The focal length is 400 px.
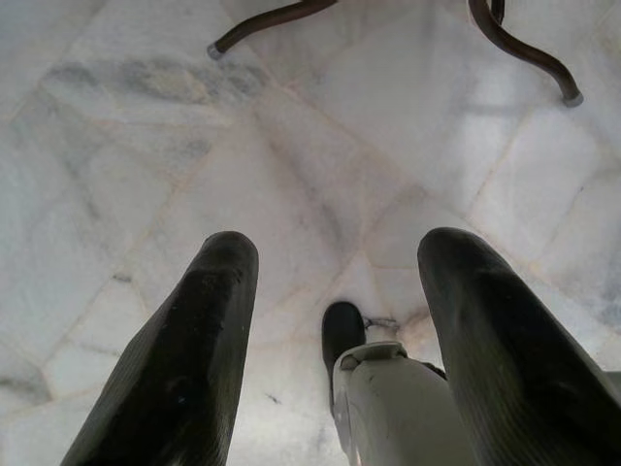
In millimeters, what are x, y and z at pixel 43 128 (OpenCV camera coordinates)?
(-463, -183, 674)

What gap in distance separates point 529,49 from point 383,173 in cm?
27.0

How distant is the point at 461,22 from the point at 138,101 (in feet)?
1.880

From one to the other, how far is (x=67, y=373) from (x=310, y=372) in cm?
39.8

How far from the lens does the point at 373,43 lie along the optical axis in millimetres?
673

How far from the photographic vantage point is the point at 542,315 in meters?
0.066

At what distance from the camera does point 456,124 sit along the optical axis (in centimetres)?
66.6

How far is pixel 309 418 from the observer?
632mm

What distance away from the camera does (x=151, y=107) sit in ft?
2.202

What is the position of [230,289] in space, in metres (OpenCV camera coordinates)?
(-0.015, 0.010, 0.072)

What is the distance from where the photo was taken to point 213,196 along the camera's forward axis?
0.659 m

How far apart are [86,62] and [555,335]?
32.14 inches

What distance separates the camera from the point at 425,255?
0.100 m

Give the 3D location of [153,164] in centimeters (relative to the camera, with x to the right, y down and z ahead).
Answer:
(-26.9, -11.9, 66.4)

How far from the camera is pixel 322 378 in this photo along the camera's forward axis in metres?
0.636

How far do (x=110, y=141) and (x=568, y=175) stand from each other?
2.558ft

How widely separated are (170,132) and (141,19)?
0.210 meters

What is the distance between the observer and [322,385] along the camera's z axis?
63.6 centimetres
